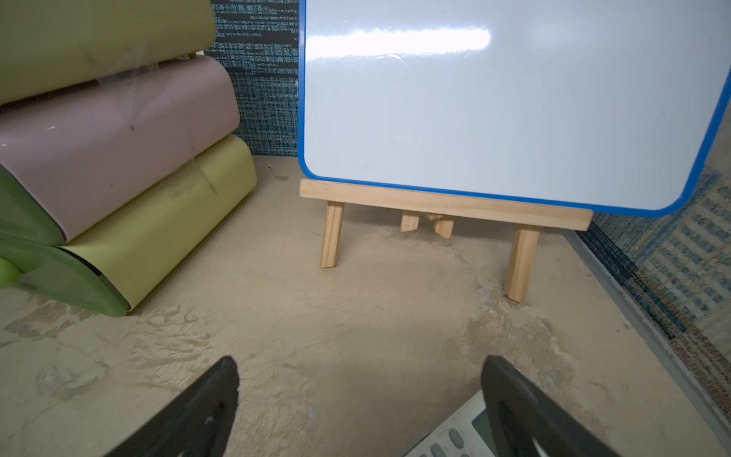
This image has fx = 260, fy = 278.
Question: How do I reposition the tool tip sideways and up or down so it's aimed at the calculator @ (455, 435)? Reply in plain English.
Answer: 5.6 centimetres to the right and 8.7 centimetres down should do it.

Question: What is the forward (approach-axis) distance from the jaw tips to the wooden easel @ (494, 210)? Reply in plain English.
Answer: 12.4 centimetres along the approach axis.

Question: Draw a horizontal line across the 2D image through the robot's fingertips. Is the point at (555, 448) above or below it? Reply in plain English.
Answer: The point at (555, 448) appears below the robot's fingertips in the 2D image.

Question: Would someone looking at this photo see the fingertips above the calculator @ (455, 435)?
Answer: Yes.

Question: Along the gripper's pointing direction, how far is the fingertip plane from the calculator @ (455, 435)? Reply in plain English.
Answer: About 2.4 centimetres, forward only.

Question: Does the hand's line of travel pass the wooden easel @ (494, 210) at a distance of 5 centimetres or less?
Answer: no

